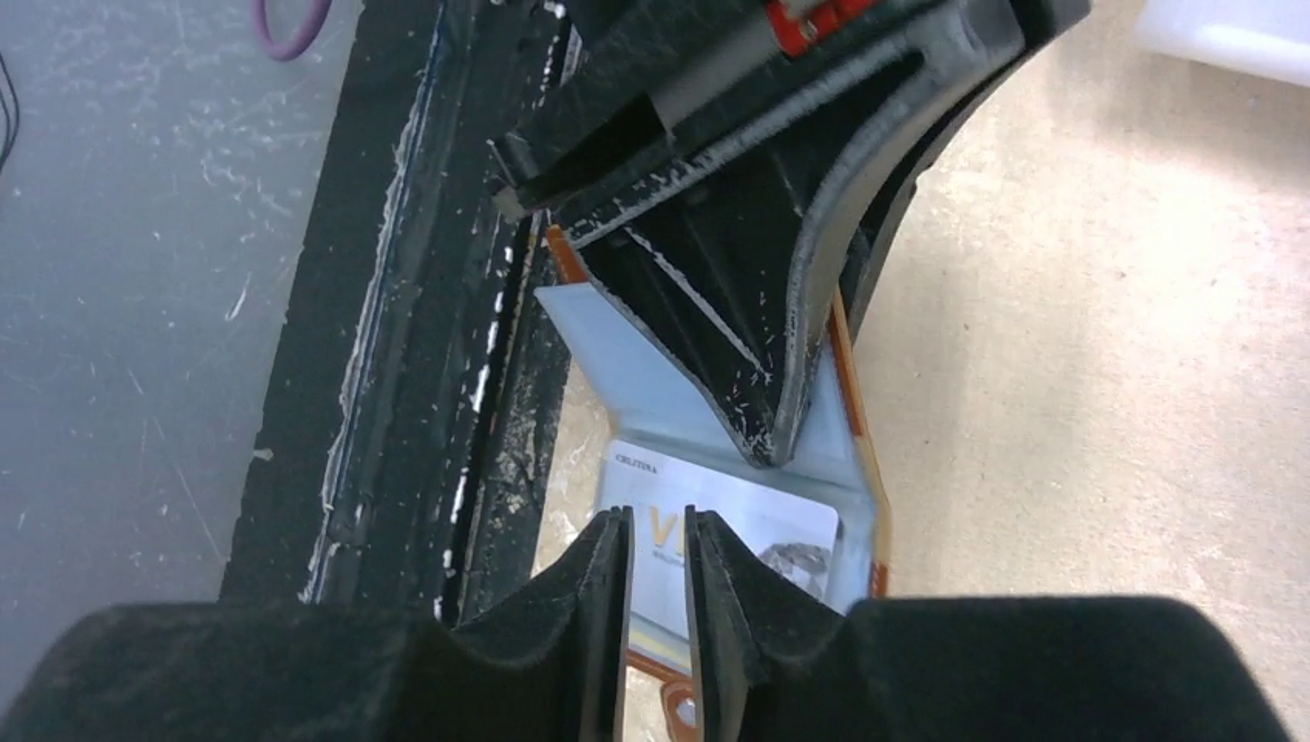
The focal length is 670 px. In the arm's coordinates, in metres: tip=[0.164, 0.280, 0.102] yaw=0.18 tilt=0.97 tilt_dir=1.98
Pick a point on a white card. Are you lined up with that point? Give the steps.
White card: at (783, 524)
Spot straight below the gripper: (743, 484)
Offset right in the image ≈ 0.021 m
Offset up in the image ≈ -0.010 m
Image right, in the arm's axes = (cos(yaw), sin(yaw)) = (cos(0.18), sin(0.18)) = (0.984, 0.179)
Image up, in the arm's axes = (-sin(yaw), cos(yaw)) = (-0.179, 0.984)
Move = offset right × image right + offset up × image up = 0.021 × (0.984, 0.179) + (-0.010) × (-0.179, 0.984) = (0.022, -0.006) m
New position = tip + move = (0.164, 0.280) + (0.022, -0.006) = (0.186, 0.274) m
Length of the move = √(0.022² + (-0.006)²) = 0.023 m
Lined up (within 0.02 m)? 0.023 ≥ 0.02, so no
